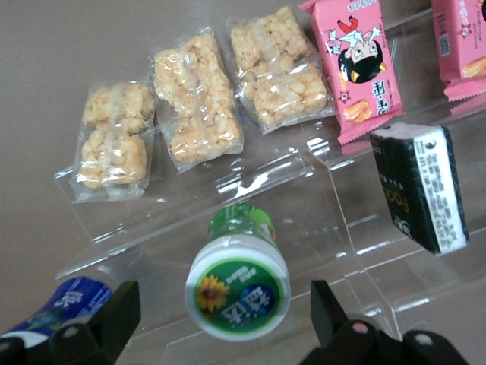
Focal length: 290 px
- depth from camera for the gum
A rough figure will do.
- 15 cm
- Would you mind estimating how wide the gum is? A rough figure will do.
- 5 cm
